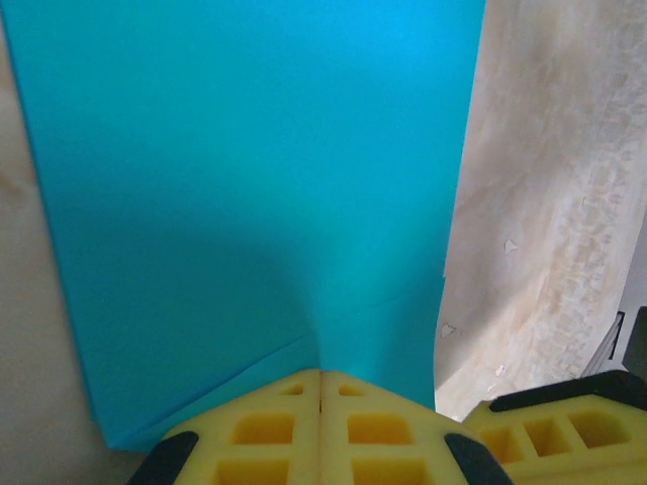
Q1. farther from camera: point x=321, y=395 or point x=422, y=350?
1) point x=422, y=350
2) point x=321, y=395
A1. 1) point x=422, y=350

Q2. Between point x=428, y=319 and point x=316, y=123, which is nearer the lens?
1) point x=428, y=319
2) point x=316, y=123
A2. 2) point x=316, y=123

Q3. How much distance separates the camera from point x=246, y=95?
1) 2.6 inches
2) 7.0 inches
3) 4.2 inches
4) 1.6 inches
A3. 1) 2.6 inches

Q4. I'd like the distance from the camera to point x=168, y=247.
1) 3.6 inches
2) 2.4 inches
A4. 2) 2.4 inches

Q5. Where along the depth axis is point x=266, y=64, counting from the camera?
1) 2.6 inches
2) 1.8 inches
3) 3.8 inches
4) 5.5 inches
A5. 1) 2.6 inches

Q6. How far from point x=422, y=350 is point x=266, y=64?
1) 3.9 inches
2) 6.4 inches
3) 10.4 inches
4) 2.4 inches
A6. 1) 3.9 inches

